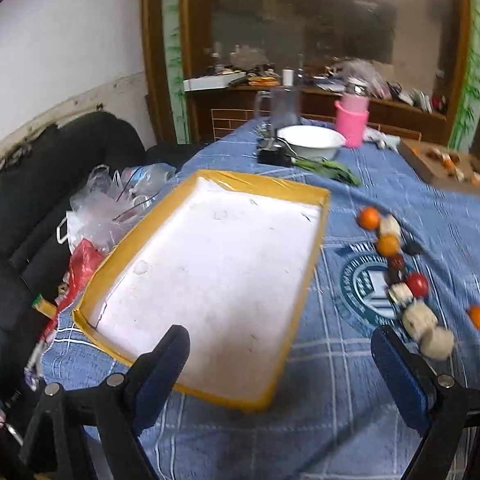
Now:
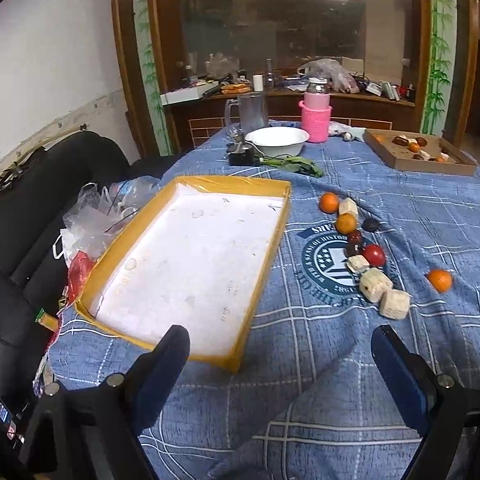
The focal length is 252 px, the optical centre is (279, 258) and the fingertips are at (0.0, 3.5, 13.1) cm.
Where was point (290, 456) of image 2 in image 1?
out of view
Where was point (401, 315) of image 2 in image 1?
[444, 355]
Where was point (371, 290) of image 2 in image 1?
[417, 328]
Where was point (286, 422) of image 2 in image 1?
[321, 474]
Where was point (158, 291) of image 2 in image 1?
[173, 305]
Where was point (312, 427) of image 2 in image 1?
[348, 478]
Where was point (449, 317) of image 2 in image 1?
out of view
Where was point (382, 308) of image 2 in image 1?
[425, 347]
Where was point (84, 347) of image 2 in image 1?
[81, 364]
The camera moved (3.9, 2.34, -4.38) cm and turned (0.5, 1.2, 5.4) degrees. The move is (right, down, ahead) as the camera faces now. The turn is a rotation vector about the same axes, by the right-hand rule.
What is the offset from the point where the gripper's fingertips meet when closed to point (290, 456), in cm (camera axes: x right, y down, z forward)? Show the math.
In image 1: out of view, so can't triangulate
Depth ≈ 16.2 cm
Right of the camera ≈ 0.9 cm
Down from the camera ≈ 16.6 cm
Offset = (right, down, depth) - fingertips = (0.9, 16.6, 16.2) - (0.0, 3.5, 13.1) = (0.9, 13.1, 3.1) cm
Is that point where the fingertips would close? no
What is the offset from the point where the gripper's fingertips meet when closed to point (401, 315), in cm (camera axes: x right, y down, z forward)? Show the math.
In image 1: (444, 355)
Lens distortion: too large to triangulate
Depth ≈ 25.4 cm
Right of the camera ≈ 13.7 cm
Down from the camera ≈ 6.4 cm
Offset = (right, down, depth) - fingertips = (13.7, 6.4, 25.4) - (0.0, 3.5, 13.1) = (13.7, 2.9, 12.3) cm
Is that point where the fingertips would close? no
